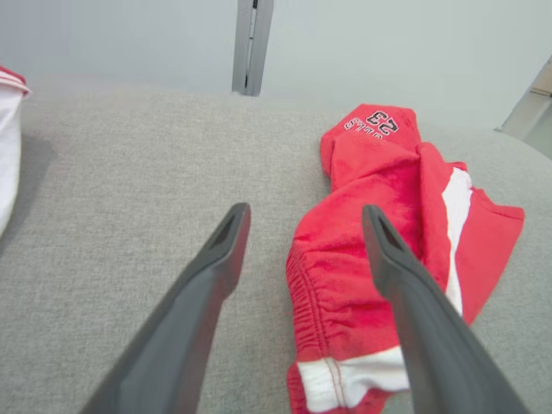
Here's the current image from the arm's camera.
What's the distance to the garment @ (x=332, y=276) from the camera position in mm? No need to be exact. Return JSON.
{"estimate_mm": 142}
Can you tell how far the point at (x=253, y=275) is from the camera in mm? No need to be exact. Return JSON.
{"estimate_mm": 192}
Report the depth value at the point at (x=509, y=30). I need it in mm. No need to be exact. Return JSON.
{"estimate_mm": 742}
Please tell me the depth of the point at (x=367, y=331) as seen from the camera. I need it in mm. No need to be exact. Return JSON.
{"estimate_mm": 125}
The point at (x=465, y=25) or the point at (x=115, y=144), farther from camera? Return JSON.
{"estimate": "point at (x=465, y=25)"}
